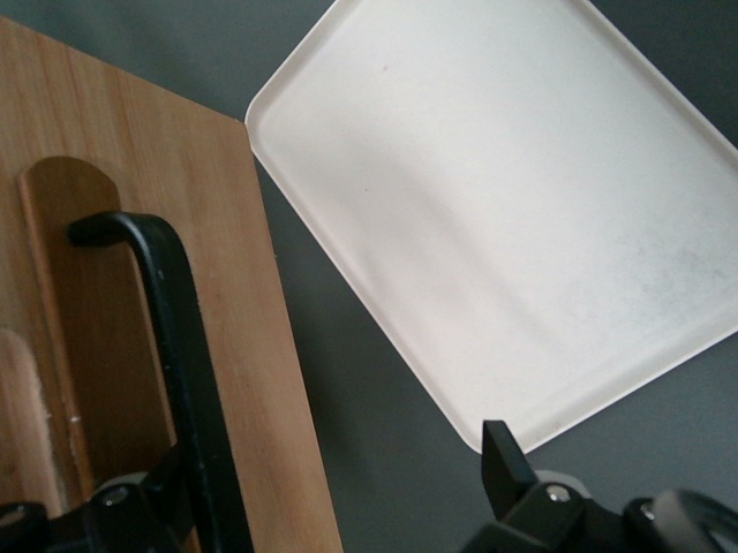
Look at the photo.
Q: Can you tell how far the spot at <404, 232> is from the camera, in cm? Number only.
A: 37.6
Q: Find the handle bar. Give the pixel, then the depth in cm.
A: <186, 334>, 11.6 cm
